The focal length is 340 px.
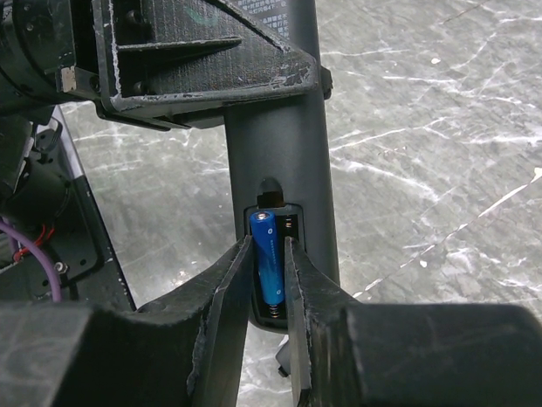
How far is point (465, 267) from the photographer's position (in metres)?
0.31

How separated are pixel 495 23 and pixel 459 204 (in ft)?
0.89

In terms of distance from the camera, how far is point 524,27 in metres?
0.42

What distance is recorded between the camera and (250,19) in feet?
0.45

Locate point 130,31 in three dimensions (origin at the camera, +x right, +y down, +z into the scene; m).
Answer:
(-0.059, -0.072, 0.144)

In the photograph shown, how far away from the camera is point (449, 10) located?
0.45 meters

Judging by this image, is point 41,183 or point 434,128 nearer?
point 41,183

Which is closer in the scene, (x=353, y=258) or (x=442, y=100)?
(x=353, y=258)

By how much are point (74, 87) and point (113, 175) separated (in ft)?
0.93

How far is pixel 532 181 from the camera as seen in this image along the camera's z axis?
33.8 centimetres

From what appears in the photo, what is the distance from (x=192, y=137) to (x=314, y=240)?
30.2 centimetres

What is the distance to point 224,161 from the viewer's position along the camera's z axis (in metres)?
0.39

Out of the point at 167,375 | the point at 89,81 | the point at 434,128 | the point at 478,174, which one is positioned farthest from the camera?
the point at 434,128

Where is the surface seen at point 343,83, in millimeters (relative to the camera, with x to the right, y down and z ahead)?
(89, -146, 416)

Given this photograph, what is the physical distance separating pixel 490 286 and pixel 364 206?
0.439ft

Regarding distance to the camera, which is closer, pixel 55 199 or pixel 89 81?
pixel 89 81

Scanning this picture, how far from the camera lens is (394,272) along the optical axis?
12.50 inches

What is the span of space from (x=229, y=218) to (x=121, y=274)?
12.1 cm

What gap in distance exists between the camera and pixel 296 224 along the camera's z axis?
0.14m

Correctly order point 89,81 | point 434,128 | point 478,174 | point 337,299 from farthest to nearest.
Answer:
point 434,128 > point 478,174 > point 89,81 > point 337,299

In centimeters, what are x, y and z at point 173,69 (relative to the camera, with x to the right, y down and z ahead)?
(-4.2, -5.8, 14.9)

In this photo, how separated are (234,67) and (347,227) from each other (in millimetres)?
234

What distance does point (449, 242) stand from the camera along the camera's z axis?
32.3cm
